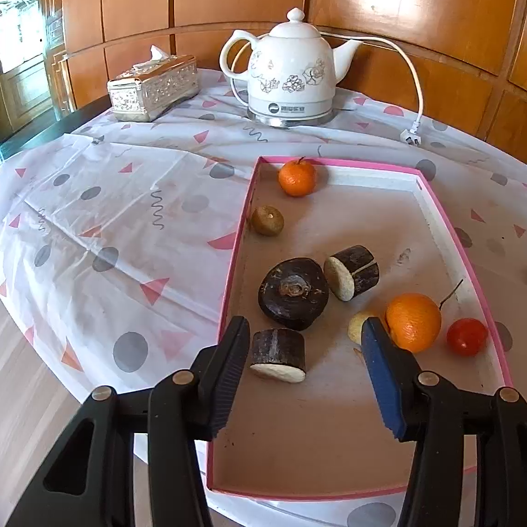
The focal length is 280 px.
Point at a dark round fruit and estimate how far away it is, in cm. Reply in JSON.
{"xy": [292, 294], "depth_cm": 18.3}
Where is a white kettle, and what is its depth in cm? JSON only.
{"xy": [292, 75], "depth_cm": 36.3}
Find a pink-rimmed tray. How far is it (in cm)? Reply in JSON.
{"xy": [315, 438], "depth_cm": 14.2}
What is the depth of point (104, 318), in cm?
18.1
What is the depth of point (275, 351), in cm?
14.9
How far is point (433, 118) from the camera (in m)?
0.462
